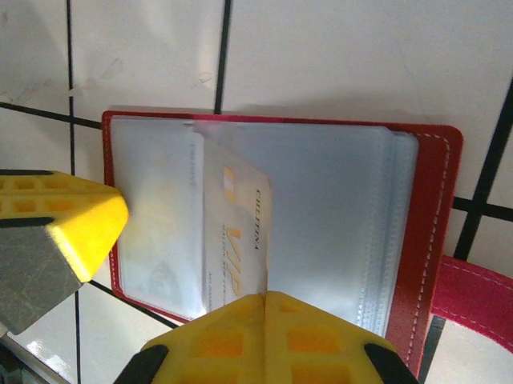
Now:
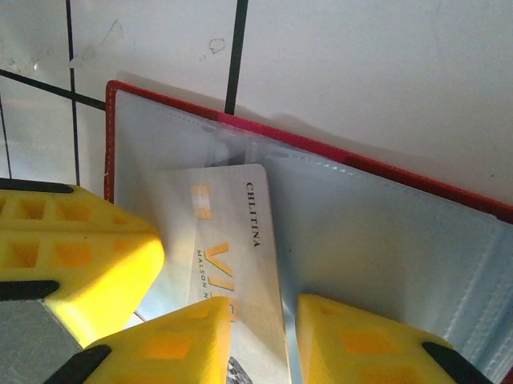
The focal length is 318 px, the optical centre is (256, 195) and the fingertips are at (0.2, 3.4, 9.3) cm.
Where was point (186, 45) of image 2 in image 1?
[179, 77]
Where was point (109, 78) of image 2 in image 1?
[105, 109]
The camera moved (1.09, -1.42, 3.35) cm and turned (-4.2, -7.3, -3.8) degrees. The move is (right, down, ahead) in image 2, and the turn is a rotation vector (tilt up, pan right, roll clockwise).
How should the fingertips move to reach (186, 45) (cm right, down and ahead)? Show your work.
Match in image 1: (179, 77)
Lens distortion: small
Corrected for the turn = (179, 77) rotated by (4.2, 7.3, 3.8) degrees = (228, 49)
Parallax in x = 228 - 186 = 42 px
Pixels from centre = 228 - 256 = -28 px
Depth = (focal length * move right - pixels from centre * move ahead) / parallax = (318 * 1.09 - (-28) * 3.35) / 42 = (346.62 - (-93.8)) / 42 = 440.42 / 42 = 10.5 cm
Right of the camera = (x - centre x) * depth / focal length = (186 - 256) * 10.5 / 318 = -2.3 cm
Down from the camera = (y - centre y) * depth / focal length = (45 - 195) * 10.5 / 318 = -5.0 cm
Offset = (right, down, depth) - fingertips = (-2.3, -5.0, 10.5) - (0.2, 3.4, 9.3) = (-2.5, -8.4, 1.2) cm
Between the fingers? no
